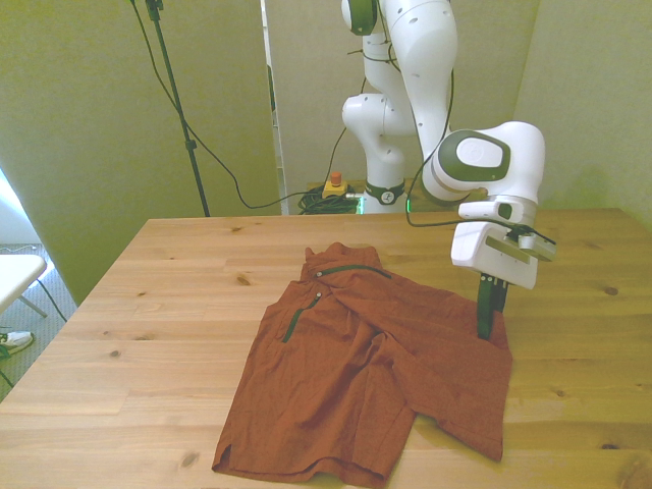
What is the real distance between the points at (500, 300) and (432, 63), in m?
0.407
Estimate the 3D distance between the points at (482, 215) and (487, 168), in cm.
7.6
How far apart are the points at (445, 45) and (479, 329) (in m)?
0.461
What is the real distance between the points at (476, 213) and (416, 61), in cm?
29.2
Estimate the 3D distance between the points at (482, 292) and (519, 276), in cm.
7.2
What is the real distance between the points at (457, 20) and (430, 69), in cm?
8.1
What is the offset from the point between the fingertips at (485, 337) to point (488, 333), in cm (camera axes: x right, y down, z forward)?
0.0, -0.9, -1.2
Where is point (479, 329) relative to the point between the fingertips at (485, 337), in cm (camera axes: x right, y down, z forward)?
-0.9, -1.3, 0.1
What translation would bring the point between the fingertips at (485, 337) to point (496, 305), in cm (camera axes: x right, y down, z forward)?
1.6, -5.1, -0.4
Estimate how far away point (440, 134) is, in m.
0.744
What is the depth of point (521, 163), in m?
0.612
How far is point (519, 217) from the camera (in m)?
0.597
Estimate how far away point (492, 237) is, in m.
0.598
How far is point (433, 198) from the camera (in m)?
0.729
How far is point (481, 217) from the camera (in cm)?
58.4
